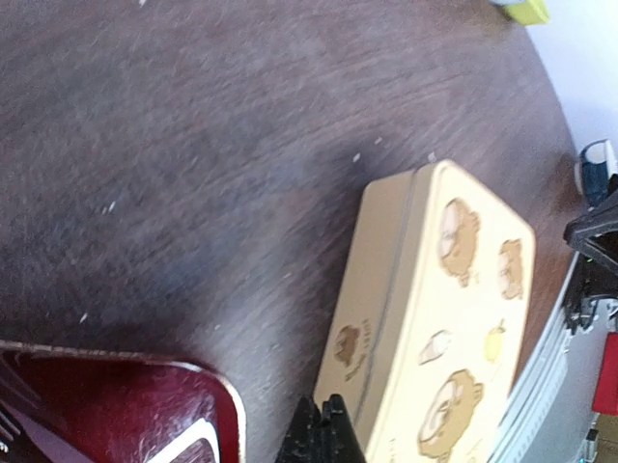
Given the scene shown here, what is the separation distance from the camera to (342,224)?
17.3cm

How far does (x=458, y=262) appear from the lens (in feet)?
0.465

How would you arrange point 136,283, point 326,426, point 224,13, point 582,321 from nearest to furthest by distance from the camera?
1. point 326,426
2. point 136,283
3. point 224,13
4. point 582,321

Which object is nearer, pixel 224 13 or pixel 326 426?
pixel 326 426

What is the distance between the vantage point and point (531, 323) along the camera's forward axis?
0.930 feet

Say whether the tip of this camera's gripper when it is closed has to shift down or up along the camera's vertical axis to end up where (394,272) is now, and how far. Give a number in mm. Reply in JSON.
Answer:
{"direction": "up", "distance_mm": 40}

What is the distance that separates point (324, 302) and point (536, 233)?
0.266 meters

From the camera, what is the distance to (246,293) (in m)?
0.146

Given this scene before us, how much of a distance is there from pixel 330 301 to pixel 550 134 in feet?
1.297

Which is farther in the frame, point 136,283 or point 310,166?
point 310,166

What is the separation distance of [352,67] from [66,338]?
0.213m

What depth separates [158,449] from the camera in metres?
0.115

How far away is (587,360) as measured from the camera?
40.7 cm

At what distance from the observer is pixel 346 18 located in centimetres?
18.4

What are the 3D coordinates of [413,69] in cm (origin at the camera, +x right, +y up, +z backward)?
(7.2, 12.7, -21.1)

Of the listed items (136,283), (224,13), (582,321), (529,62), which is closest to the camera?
(136,283)

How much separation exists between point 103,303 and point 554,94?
59.3 centimetres

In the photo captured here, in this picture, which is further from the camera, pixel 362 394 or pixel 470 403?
pixel 470 403

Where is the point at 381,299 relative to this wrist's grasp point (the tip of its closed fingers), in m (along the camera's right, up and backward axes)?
(0.027, 0.028, -0.045)

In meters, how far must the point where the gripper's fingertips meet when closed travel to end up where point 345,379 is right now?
0.049

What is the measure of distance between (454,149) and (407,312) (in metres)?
0.157

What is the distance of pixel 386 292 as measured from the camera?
13.7 centimetres

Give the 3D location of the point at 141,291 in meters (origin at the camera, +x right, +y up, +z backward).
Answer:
(-0.075, -0.021, -0.123)

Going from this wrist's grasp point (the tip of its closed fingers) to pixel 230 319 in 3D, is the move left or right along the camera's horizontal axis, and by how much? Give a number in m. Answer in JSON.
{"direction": "left", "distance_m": 0.041}

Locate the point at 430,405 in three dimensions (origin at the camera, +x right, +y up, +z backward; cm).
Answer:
(5.2, -7.6, -13.1)

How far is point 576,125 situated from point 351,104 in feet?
1.549

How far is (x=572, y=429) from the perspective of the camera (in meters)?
0.392
